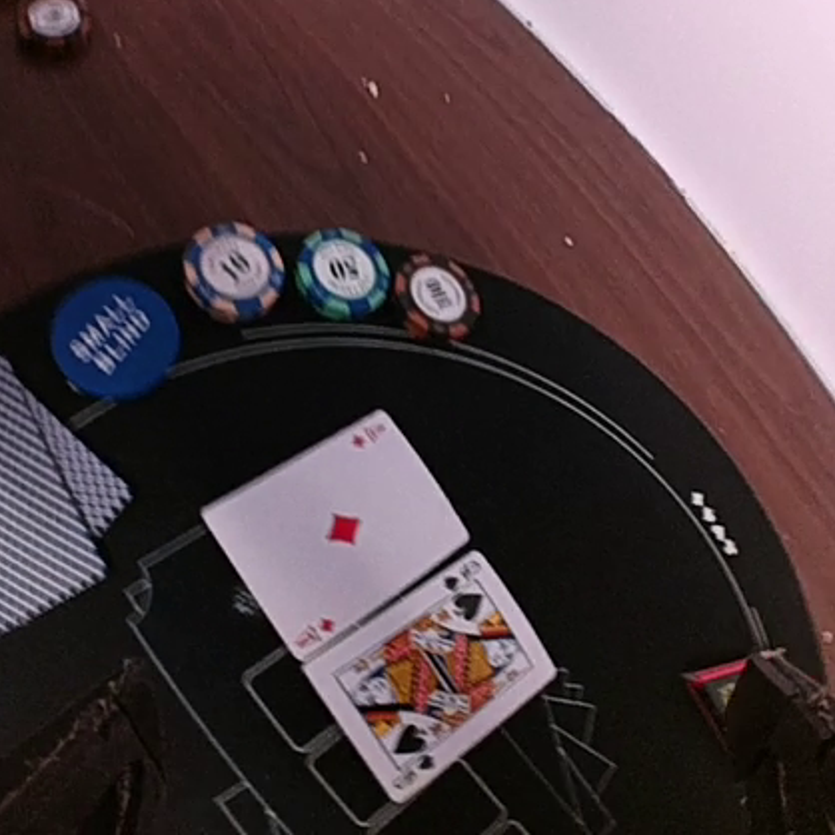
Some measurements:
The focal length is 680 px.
**Question:** How big is the sideways gap from the hand to the card at (326, 536), and which way in centimetres? Format: JSON Positive means left.
**Answer:** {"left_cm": 4.3}

**Question:** Would moving the gripper 20 centimeters in its pointing direction leave it still before the card at (326, 536)? Format: JSON
**Answer:** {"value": false}

